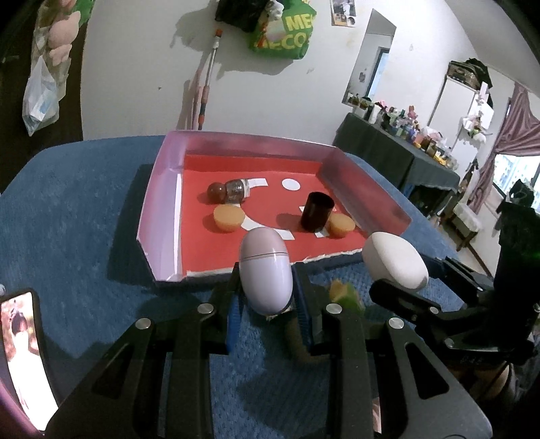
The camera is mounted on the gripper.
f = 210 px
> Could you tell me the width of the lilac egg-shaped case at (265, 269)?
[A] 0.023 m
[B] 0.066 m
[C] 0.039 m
[A] 0.023 m
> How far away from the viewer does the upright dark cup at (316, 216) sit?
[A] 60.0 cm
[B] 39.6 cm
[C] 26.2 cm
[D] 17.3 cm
[C] 26.2 cm
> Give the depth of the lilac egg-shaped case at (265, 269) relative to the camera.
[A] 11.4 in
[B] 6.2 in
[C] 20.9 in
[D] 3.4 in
[D] 3.4 in
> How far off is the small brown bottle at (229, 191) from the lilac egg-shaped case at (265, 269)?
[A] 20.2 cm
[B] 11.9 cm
[A] 20.2 cm
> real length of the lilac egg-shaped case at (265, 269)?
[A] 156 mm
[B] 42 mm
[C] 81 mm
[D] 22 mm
[B] 42 mm
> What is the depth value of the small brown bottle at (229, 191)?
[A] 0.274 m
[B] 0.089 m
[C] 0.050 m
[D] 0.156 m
[A] 0.274 m
